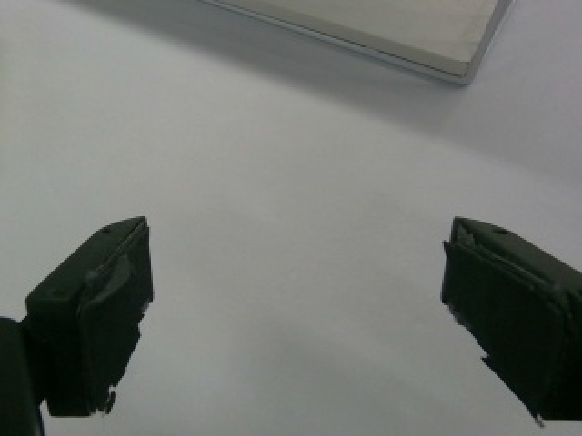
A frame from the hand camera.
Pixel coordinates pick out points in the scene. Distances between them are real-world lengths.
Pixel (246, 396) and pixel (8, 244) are 15.3 cm apart.
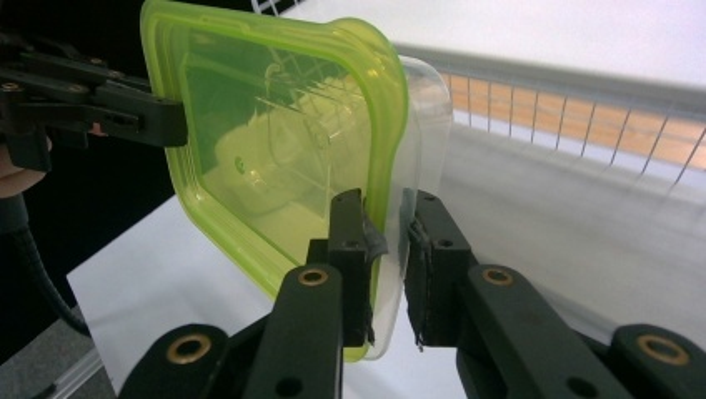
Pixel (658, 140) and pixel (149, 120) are 39.1 cm apart.
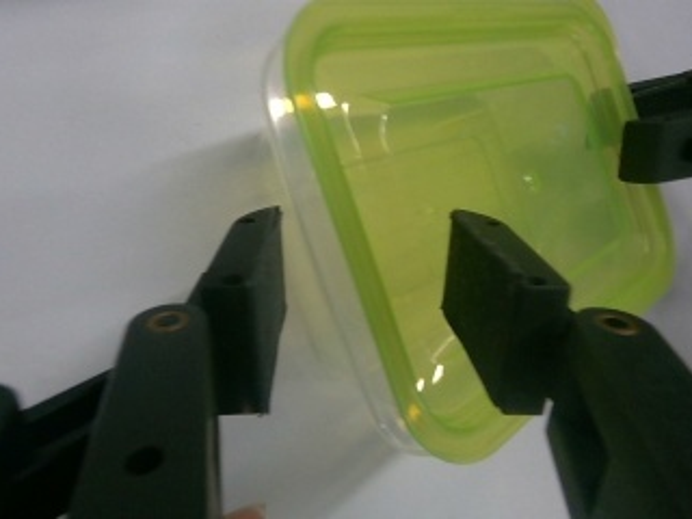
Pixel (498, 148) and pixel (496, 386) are 12.4 cm apart.
